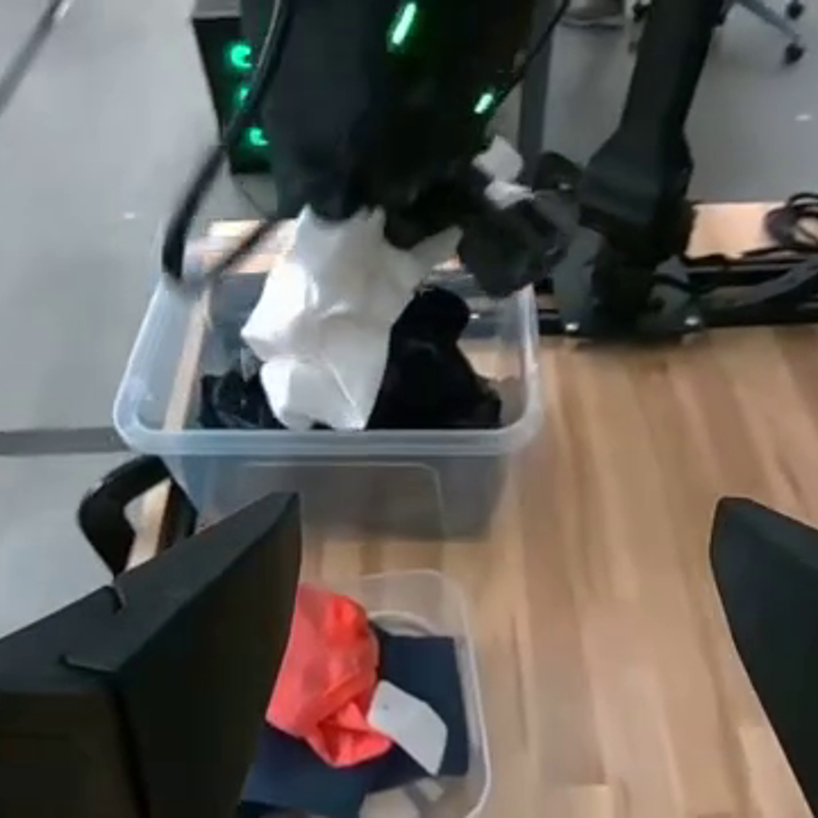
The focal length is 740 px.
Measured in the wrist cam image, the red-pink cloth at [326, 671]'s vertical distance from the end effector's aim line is 0.210 m down.
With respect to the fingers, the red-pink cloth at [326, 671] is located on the left.
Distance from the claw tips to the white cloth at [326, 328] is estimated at 0.328 m.
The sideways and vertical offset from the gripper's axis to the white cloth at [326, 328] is 0.079 m left and 0.041 m down.
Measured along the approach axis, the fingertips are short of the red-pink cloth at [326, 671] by 0.229 m.
